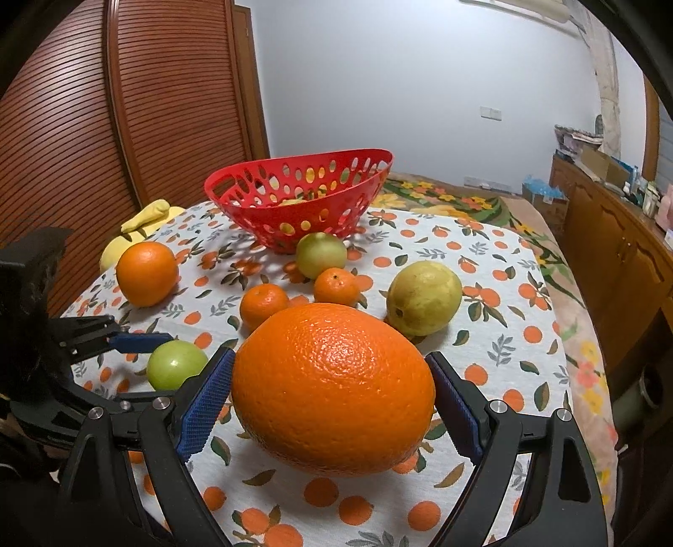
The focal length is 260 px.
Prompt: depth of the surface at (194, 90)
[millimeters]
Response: 805 mm from the camera.

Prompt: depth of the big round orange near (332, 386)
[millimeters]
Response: 74 mm from the camera.

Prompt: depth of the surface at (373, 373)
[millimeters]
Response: 77 mm from the camera.

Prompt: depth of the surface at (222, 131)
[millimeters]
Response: 1058 mm from the camera.

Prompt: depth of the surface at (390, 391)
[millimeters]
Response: 75 mm from the camera.

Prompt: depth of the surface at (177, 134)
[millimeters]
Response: 823 mm from the camera.

